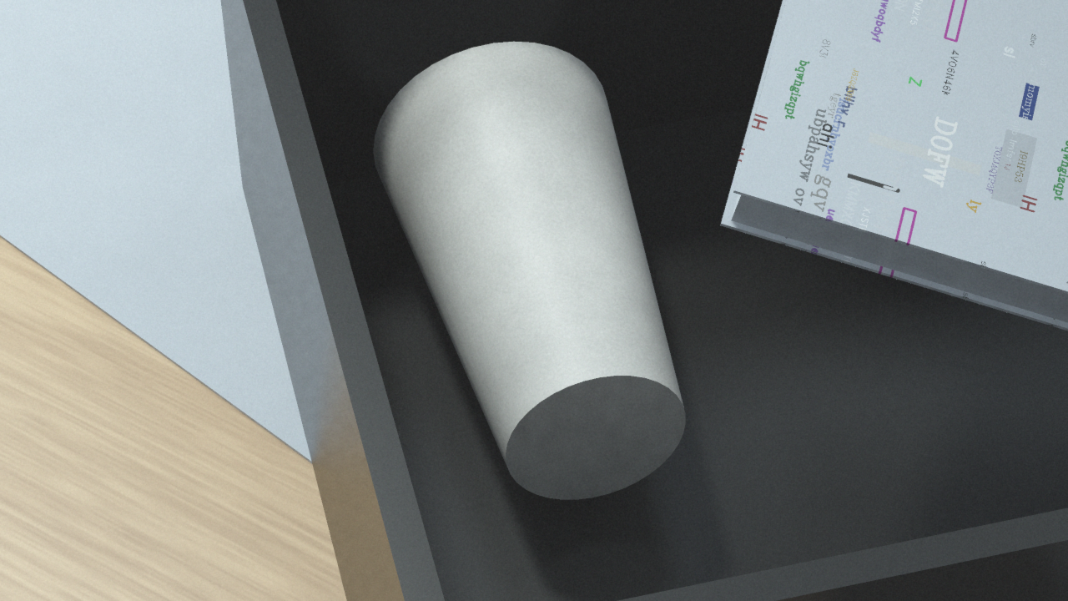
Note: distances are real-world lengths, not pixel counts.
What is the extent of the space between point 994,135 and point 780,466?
0.121 metres

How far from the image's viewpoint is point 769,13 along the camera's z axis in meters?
0.798

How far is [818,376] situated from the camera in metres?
0.754

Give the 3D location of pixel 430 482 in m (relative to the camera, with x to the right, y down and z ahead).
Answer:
(-0.027, 0.047, 0.730)

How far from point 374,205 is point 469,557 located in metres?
0.128

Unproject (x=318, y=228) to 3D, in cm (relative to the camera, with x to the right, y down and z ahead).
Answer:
(-4.8, -1.6, 63.0)

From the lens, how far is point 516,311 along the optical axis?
27.44 inches

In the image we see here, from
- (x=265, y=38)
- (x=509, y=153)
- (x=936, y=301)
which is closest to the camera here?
(x=265, y=38)

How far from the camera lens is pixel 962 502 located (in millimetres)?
725

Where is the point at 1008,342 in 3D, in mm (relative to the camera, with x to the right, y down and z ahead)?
(128, 11, 762)

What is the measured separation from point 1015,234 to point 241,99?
8.57 inches

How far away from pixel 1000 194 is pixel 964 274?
20 millimetres

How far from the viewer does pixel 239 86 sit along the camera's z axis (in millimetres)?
744

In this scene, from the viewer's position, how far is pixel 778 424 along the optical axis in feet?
2.437

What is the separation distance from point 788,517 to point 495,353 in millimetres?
89

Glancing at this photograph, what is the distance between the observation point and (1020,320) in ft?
2.516

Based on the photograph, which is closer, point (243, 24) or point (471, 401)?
point (243, 24)

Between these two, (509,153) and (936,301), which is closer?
(509,153)

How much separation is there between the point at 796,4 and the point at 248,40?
13.4 centimetres

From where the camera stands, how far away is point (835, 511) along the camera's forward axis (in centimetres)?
72.3

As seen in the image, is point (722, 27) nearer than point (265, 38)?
No

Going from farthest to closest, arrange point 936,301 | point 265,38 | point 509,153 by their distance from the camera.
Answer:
point 936,301
point 509,153
point 265,38

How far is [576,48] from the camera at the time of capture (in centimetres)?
79.0
